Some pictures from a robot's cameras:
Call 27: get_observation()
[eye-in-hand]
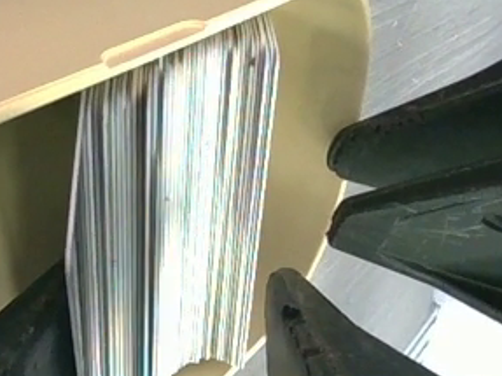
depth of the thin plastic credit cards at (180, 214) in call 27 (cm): 16
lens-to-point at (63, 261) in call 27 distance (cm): 13
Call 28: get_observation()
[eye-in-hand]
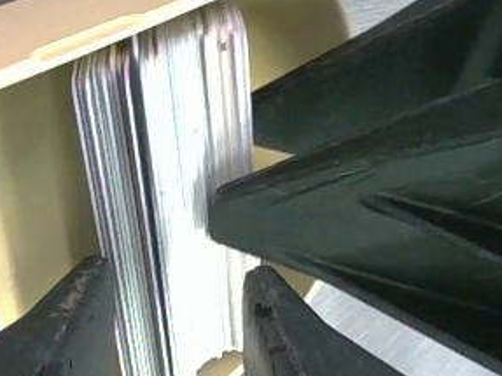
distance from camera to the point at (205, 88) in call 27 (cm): 15
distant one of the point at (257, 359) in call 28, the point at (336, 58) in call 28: point at (336, 58) in call 28
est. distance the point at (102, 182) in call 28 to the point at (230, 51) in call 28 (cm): 4
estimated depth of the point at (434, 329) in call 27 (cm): 78
